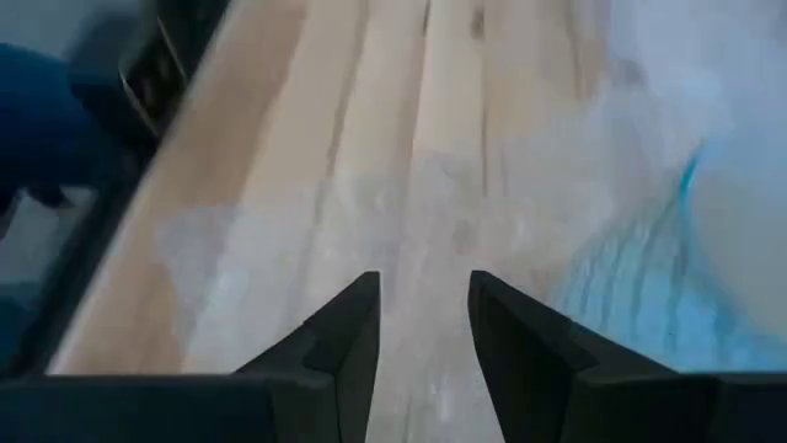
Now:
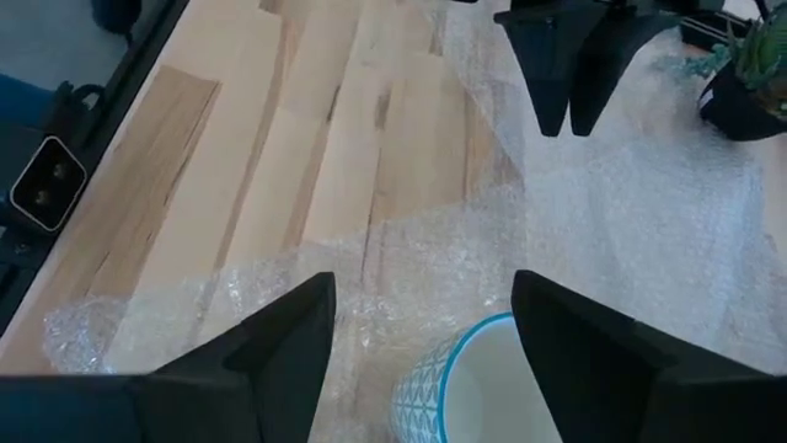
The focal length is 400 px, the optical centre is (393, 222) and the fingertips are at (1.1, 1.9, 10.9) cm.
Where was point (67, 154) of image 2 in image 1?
[169, 50]
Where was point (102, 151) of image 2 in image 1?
[197, 61]
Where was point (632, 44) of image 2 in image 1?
out of view
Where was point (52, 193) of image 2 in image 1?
[156, 92]
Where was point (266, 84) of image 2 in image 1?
out of view
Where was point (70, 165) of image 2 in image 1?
[171, 66]
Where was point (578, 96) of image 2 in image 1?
out of view
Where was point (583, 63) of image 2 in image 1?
out of view
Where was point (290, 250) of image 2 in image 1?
[404, 158]
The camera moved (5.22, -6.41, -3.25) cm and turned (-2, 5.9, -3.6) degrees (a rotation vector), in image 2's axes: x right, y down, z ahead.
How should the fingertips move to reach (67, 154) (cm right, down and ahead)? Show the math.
Match in image 1: (169, 50)
Lens distortion: small
Without the rotation = (169, 50) rotated by (2, -5.9, 3.6) degrees = (120, 5)
Disparity in y = 5 - 154 = -149 px
Pixels from centre = 5 - 222 = -217 px
Depth = (focal length * move down - pixels from centre * move ahead) / disparity = (400 * (-6.41) - (-217) * (-3.25)) / (-149) = (-2564 - 705.25) / (-149) = -3269.25 / (-149) = 21.9 cm
Right of the camera: about -18.1 cm
Down from the camera: about -3.8 cm
Offset = (right, down, depth) - fingertips = (-18.1, -3.8, 21.9) - (1.1, 1.9, 10.9) = (-19.2, -5.7, 11.0) cm
Would the fingertips close on that exact spot? no
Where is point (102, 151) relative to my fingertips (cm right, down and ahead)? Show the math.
Match in image 1: (197, 61)
Lens distortion: small
Without the rotation = (197, 61) rotated by (2, -5.9, 3.6) degrees = (151, 20)
Disparity in y = 20 - 151 = -131 px
Pixels from centre = 20 - 222 = -202 px
Depth = (focal length * move down - pixels from centre * move ahead) / disparity = (400 * (-6.41) - (-202) * (-3.25)) / (-131) = (-2564 - 656.5) / (-131) = -3220.5 / (-131) = 24.6 cm
Right of the camera: about -18.1 cm
Down from the camera: about -4.4 cm
Offset = (right, down, depth) - fingertips = (-18.1, -4.4, 24.6) - (1.1, 1.9, 10.9) = (-19.2, -6.3, 13.7) cm
Would the fingertips close on that exact spot? no
